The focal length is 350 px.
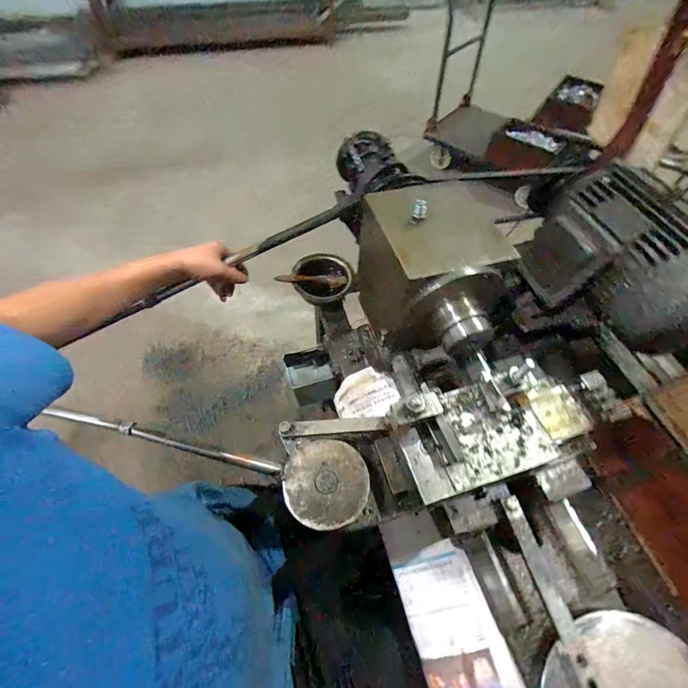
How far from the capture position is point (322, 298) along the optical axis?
2.389ft

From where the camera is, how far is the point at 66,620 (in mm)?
371

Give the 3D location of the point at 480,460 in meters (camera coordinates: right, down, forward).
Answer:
(0.156, 0.134, 0.396)

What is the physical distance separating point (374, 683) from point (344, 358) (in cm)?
51.9

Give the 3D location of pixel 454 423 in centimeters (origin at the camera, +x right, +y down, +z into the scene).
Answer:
(13.5, 9.7, 42.3)

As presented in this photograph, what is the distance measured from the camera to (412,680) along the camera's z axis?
20.14 inches

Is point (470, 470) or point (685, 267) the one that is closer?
point (470, 470)

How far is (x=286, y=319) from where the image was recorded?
5.391ft

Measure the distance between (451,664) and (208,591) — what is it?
32.6 centimetres

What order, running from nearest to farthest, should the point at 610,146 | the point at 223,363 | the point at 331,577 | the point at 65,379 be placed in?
1. the point at 65,379
2. the point at 331,577
3. the point at 610,146
4. the point at 223,363

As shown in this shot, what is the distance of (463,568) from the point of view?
0.476 metres

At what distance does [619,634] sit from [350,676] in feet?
1.235

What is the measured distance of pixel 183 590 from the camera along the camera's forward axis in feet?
1.449

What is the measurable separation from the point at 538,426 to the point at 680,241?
0.372 m

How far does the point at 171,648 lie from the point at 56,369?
1.165 ft

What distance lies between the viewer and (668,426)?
45.9 cm

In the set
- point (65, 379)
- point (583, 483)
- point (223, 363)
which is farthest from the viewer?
point (223, 363)

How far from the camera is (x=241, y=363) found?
1.467 meters

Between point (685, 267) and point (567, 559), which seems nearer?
point (567, 559)

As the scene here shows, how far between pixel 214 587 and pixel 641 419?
0.628 m

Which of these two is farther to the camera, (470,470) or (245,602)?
(245,602)

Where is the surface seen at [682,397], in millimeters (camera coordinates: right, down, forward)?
(437, 69, 446)

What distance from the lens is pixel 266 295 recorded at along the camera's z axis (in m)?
1.599
